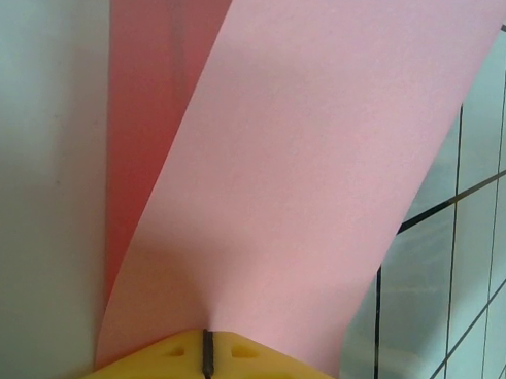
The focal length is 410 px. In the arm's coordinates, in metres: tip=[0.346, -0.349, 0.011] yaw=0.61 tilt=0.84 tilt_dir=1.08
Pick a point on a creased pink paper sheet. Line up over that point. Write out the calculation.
Creased pink paper sheet: at (344, 61)
Going straight down, the gripper lands at: (196, 346)
Error right in the picture ≈ 0.043 m
Error up in the picture ≈ 0.071 m
Picture right, in the arm's axes = (cos(yaw), sin(yaw)) = (cos(0.61), sin(0.61)) = (0.820, 0.573)
Picture up, in the arm's axes = (-sin(yaw), cos(yaw)) = (-0.573, 0.820)
Move = error right · picture right + error up · picture up = 0.043 · (0.820, 0.573) + 0.071 · (-0.573, 0.820) = (-0.005, 0.083) m
Target = tip + move = (0.346, -0.349) + (-0.005, 0.083) = (0.341, -0.266) m
Distance to move = √((-0.005)² + 0.083²) = 0.083 m
Already lined up (within 0.02 m)? 0.083 ≥ 0.02, so no
